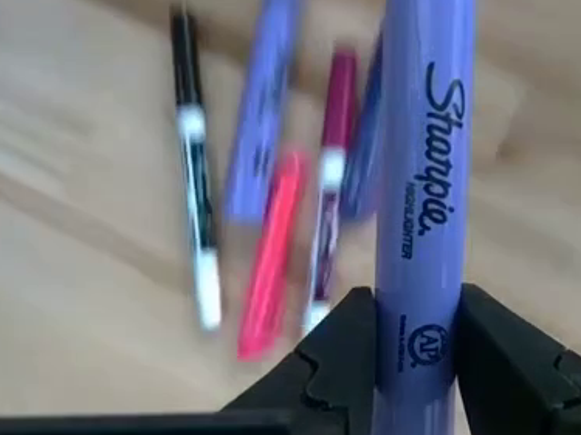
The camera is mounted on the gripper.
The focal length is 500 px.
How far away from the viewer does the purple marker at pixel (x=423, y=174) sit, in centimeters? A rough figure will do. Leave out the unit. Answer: 9
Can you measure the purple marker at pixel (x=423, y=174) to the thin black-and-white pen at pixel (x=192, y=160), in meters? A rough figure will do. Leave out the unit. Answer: 0.15
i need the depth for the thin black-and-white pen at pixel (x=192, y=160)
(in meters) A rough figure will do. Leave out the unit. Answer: 0.22
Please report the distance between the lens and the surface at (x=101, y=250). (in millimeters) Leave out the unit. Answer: 235
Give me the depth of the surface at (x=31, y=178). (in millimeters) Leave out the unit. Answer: 245
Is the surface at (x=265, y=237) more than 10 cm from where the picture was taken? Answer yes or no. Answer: yes
